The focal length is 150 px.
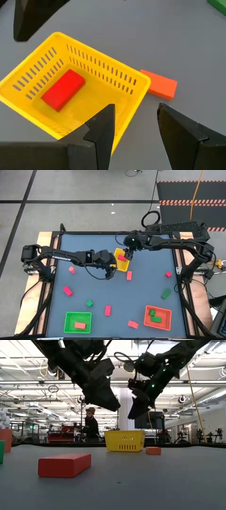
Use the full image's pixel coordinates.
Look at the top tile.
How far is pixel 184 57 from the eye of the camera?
0.894 ft

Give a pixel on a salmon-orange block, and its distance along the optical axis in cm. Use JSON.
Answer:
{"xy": [159, 85], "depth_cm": 23.2}

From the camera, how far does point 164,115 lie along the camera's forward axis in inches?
3.45

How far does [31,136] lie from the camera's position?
22.0cm

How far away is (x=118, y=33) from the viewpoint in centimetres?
30.0

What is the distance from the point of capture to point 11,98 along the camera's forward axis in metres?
0.202

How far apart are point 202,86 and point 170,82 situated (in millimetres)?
61

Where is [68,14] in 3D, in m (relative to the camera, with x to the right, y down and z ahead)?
(-0.093, -0.148, 0.326)

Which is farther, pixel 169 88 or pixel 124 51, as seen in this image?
pixel 124 51

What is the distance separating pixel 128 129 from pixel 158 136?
0.043 metres

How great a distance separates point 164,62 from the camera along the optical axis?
0.883 ft

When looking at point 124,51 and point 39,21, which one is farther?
point 124,51

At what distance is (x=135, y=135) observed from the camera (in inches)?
8.49

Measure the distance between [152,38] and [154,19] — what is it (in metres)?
0.053

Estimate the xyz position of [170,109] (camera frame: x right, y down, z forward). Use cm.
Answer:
(3.6, 1.5, 9.3)

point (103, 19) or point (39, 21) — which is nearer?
point (39, 21)

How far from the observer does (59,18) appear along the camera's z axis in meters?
0.321

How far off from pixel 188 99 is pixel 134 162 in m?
0.128
